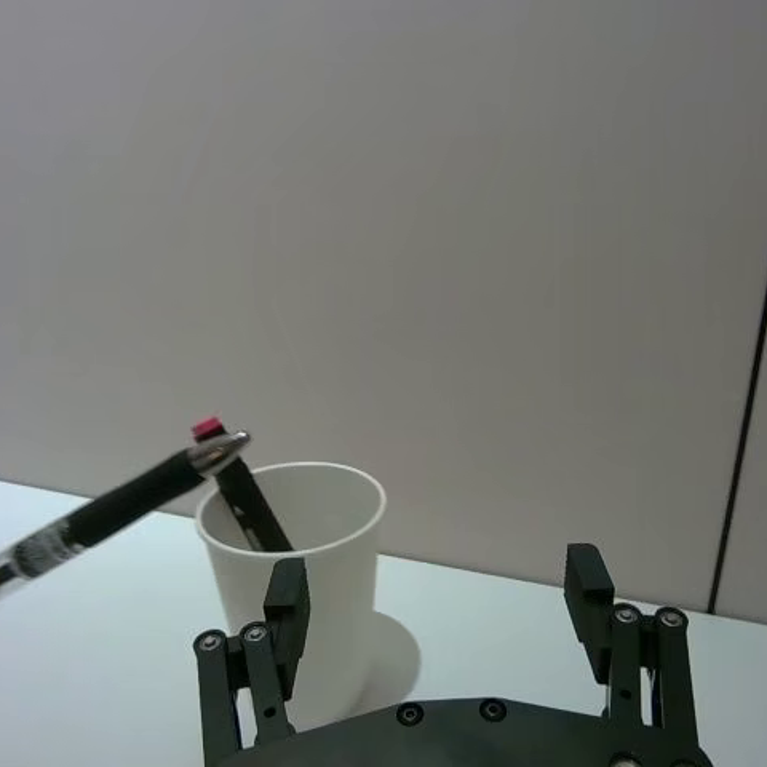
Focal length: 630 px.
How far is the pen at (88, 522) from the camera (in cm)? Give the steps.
Actual span: about 1.1 cm
Edge pixels: (80, 507), (100, 542)
Span in pixels = sqrt((100 - 80)^2 + (542 - 507)^2) = 40 px
Distance = focal length * actual span / span in pixels = 630 * 1.1 / 40 = 17.3 cm
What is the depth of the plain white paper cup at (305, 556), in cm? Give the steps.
Actual span: about 12.7 cm
Edge pixels: (277, 466), (352, 705)
Span in pixels = sqrt((352 - 277)^2 + (705 - 466)^2) = 250 px
Distance = focal length * actual span / span in pixels = 630 * 12.7 / 250 = 32.0 cm
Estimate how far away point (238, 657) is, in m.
0.14
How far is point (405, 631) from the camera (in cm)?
38.3
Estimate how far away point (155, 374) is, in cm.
47.2
